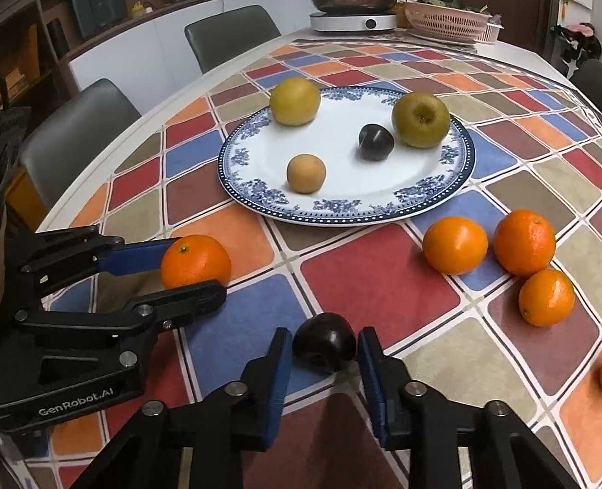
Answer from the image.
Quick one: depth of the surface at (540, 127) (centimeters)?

23 centimeters.

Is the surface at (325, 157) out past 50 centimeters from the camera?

No.

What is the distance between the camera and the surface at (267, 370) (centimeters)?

9 centimeters.

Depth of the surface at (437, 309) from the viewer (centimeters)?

13 centimeters.

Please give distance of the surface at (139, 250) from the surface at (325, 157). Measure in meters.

0.15 meters.

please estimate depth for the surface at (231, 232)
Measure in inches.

7 inches.

